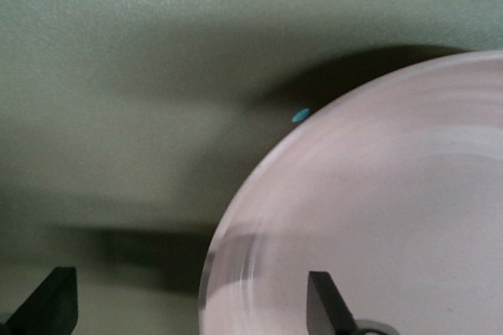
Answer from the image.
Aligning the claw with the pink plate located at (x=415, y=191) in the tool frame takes 8.4 centimetres right and 4.3 centimetres up.
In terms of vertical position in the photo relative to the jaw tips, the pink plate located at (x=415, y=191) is further up.
